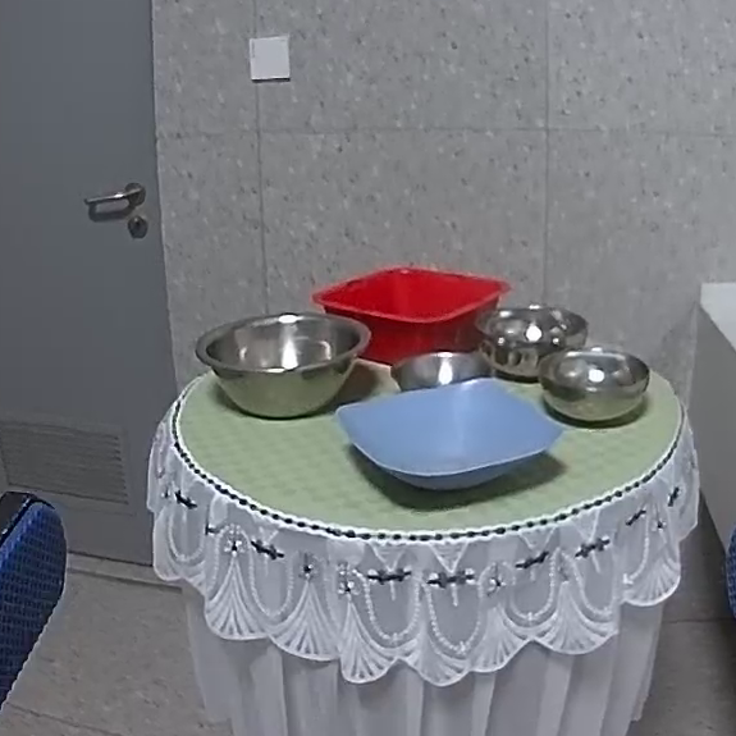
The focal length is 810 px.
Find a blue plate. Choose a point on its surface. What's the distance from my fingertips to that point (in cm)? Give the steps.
Where the fingertips would meet: at (384, 479), depth ≈ 13.1 cm
Blue plate: at (465, 433), depth ≈ 72.7 cm
Ahead = object depth - fingertip depth = 72.7 - 13.1 = 59.6 cm
Right of the fingertips ≈ 7.3 cm
Down from the fingertips ≈ 11.6 cm
Total distance = √(ahead² + right² + down²) = √(59.6² + 7.3² + 11.6²) = 61.2 cm
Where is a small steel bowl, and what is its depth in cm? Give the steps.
Location: (593, 387)
Opposite edges: (542, 385), (648, 385)
Size in the image = 648 - 542 = 106 px
Physical size ≈ 10.9 cm
Distance = focal length · physical size / size in the image = 810 · 10.9 / 106 = 83.3 cm
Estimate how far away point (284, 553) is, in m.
0.68
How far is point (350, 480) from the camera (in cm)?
73.2
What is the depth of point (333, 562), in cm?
65.3
